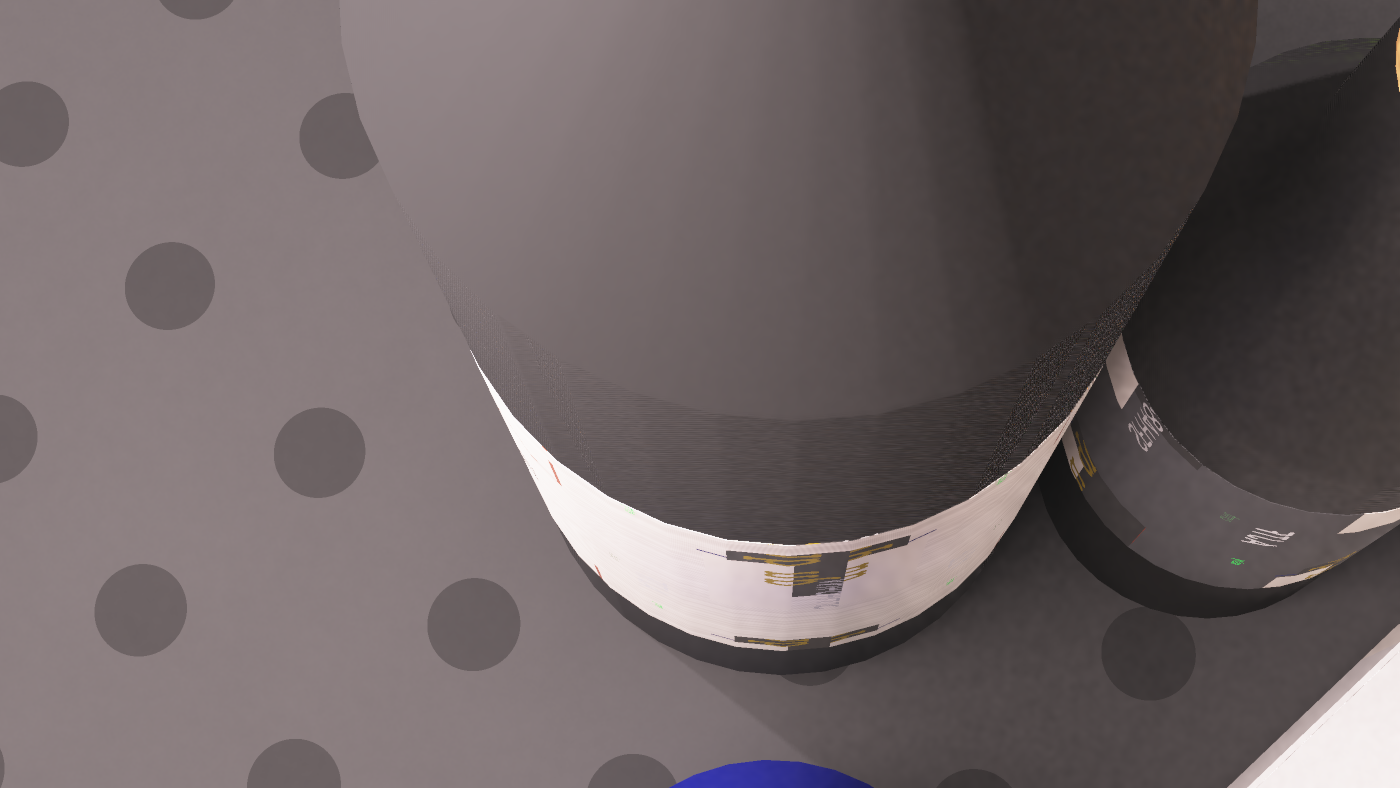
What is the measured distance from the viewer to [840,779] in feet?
1.19

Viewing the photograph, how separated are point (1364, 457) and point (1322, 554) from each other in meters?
0.07

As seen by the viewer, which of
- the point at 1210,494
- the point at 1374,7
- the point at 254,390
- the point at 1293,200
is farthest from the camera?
the point at 254,390

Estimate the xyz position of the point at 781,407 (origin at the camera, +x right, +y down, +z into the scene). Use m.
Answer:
(0.007, 0.001, 0.240)

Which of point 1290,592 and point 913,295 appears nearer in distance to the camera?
point 913,295

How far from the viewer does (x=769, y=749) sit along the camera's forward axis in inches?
18.36

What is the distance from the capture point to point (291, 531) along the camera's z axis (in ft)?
1.56

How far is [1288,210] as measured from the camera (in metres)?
0.31

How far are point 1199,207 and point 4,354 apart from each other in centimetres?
24.7

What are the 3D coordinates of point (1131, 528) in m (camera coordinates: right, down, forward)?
(0.069, 0.022, 0.420)

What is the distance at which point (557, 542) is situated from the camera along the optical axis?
47.5 centimetres

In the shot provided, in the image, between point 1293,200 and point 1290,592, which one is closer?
point 1293,200

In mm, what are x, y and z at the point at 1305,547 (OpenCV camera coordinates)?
(89, 23, 385)

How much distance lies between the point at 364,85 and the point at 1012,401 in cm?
7.1

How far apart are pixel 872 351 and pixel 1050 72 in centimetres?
3.1

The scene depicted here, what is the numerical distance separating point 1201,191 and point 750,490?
0.206 feet

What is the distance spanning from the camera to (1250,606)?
456 millimetres

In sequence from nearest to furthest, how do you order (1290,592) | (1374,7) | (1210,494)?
(1210,494)
(1374,7)
(1290,592)

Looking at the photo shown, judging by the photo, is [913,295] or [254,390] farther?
[254,390]

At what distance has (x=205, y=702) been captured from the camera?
470 mm

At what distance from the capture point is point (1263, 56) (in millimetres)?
416

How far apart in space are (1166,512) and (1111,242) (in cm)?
16.4

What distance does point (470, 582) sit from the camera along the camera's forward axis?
474 mm
